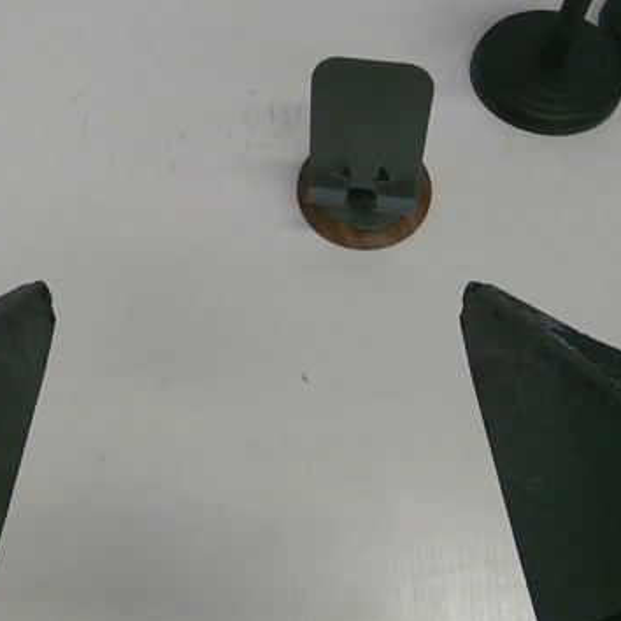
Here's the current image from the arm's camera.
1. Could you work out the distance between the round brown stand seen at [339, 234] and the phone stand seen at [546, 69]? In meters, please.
0.204 metres
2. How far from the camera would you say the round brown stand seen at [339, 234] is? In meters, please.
0.470 metres
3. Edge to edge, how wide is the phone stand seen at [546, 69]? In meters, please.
0.113 metres
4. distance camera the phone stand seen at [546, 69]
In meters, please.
0.509 metres
